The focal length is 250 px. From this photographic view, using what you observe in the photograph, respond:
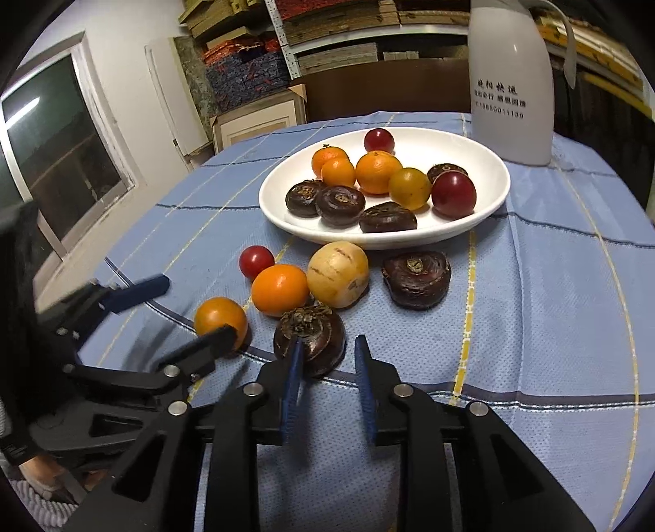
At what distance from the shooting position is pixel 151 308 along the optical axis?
0.725 ft

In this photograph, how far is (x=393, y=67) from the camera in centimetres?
76.5

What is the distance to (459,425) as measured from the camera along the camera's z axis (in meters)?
0.062

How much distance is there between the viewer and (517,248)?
16.0 centimetres

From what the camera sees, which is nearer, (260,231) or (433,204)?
(433,204)

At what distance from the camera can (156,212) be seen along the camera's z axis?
1.409 ft

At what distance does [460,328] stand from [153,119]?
1.581m

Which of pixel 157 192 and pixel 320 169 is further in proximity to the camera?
pixel 157 192

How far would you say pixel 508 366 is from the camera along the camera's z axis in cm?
10.9

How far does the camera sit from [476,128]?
0.285 meters

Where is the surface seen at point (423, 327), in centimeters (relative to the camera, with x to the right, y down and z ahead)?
(5.7, 3.0, 14.3)

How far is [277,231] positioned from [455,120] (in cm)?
43.8

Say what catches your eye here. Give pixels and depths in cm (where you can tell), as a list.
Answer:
- orange-yellow tomato (221, 317): 14.6 cm
- red cherry tomato (257, 261): 18.8 cm
- tall white jug (512, 82)
- white plate (491, 164): 20.2 cm
- water chestnut (416, 278)
- pale yellow fruit (338, 273): 14.1 cm

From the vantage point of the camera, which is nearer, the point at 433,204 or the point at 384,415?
the point at 384,415

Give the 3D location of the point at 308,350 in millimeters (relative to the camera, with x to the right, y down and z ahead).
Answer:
(-11, 38, 129)

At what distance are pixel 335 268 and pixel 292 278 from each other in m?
0.031

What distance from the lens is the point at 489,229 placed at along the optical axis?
183 millimetres

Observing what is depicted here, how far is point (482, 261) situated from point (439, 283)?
57mm
